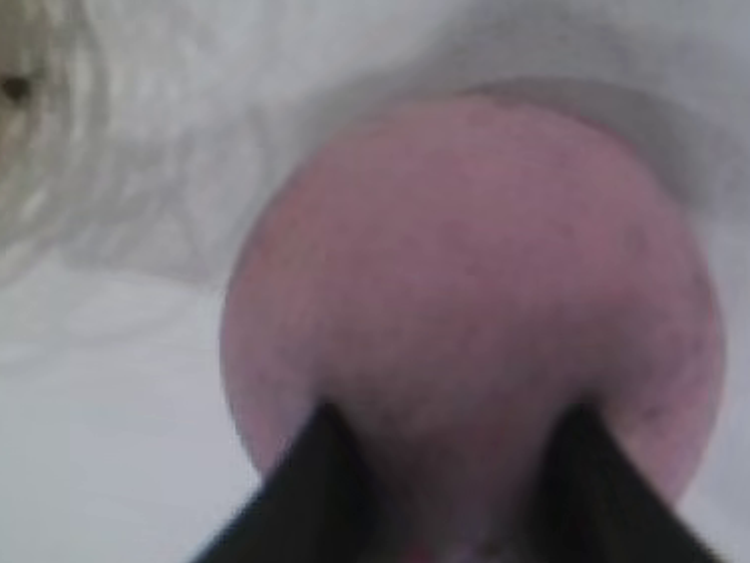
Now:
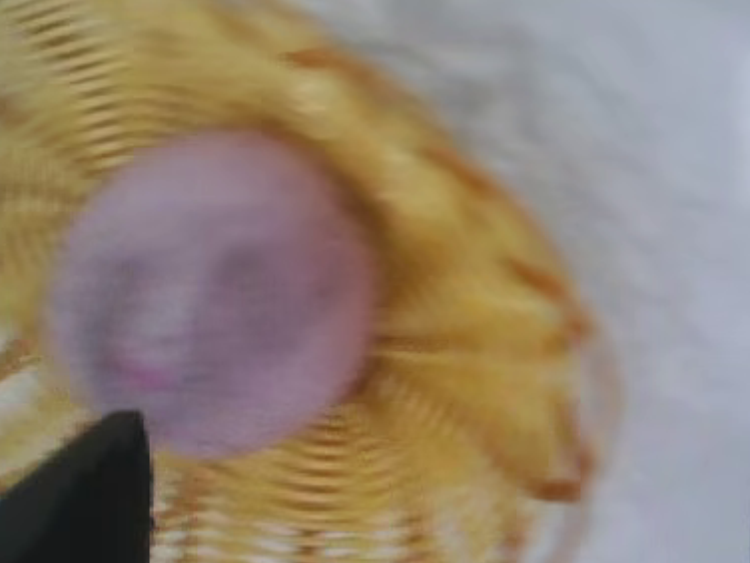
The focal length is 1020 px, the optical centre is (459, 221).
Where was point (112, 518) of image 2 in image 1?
on the gripper
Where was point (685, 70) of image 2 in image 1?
out of view
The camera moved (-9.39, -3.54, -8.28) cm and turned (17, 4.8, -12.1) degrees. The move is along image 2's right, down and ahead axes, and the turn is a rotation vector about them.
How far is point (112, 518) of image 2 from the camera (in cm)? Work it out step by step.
Same point in image 1: it moves with the camera, so can't triangulate
Estimated depth ≈ 10.2 cm
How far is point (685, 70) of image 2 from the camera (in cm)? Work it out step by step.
Same point in image 1: out of view, so can't triangulate
Estimated depth ≈ 23.9 cm
